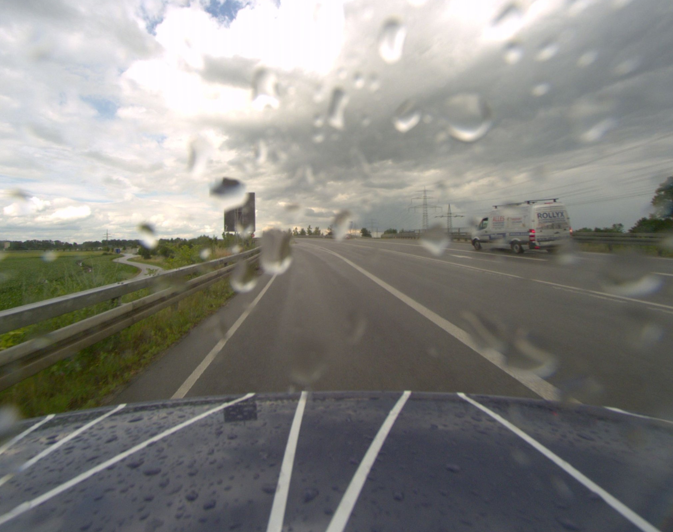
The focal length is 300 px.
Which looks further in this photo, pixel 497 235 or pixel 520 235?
pixel 497 235

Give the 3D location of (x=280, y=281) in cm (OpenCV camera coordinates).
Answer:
(-217, 57, 1129)

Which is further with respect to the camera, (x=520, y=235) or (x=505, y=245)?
(x=505, y=245)

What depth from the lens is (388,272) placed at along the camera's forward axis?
41.3ft

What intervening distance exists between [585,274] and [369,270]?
7.06 metres

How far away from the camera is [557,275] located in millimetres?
10681

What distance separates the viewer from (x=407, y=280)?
10.5 metres

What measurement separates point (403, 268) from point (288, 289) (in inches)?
241

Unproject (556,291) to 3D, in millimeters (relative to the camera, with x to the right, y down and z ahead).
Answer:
(5415, 584, 8288)

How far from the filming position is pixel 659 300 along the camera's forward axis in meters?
7.05

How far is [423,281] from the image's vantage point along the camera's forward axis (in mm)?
10355

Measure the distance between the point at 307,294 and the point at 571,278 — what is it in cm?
803

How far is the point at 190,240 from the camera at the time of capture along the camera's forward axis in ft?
244

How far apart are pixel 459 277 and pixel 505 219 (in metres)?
9.11

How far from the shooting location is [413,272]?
41.1ft

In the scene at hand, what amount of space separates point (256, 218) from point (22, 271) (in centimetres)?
7967

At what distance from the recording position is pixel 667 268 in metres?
11.3

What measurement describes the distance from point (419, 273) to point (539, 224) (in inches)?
283

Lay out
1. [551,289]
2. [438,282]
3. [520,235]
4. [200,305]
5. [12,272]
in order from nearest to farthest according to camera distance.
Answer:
1. [200,305]
2. [551,289]
3. [438,282]
4. [520,235]
5. [12,272]

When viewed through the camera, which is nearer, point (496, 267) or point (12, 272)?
point (496, 267)

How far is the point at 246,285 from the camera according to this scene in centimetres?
1028

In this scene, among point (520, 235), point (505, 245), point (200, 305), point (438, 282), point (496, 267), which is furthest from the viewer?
point (505, 245)

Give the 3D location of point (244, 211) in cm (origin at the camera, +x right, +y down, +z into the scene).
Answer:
(-592, -342, 1864)
